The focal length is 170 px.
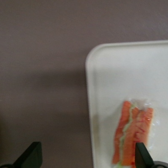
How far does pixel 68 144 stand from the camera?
1.035 feet

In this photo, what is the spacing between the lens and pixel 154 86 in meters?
0.259

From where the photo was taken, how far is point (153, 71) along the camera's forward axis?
255mm

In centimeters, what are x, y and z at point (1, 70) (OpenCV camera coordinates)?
(-14.8, -2.4, 31.6)

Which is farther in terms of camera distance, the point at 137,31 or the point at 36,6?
the point at 36,6

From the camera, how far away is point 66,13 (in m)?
0.271

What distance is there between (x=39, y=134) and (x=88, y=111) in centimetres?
11.0

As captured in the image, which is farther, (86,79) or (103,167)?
(103,167)

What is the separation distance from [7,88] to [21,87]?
0.026 meters

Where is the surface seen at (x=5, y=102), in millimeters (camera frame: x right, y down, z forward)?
(-147, 36, 326)

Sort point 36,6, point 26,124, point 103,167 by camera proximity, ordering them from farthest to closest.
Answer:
1. point 26,124
2. point 103,167
3. point 36,6

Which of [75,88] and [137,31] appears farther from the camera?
[75,88]

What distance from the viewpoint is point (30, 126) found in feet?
1.067

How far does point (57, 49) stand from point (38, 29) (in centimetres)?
4.4

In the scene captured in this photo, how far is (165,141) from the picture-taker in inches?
10.70

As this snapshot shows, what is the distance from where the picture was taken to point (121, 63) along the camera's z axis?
26.4 centimetres

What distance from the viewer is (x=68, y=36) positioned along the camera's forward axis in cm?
27.7

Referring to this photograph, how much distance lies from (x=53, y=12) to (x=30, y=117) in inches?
7.58

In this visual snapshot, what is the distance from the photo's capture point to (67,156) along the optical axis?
0.321 metres

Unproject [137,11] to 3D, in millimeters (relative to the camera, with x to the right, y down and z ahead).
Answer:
(82, -109, 247)

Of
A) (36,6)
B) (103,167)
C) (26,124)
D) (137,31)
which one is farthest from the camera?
(26,124)

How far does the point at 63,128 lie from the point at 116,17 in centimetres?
21.4

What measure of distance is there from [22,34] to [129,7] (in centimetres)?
18.1
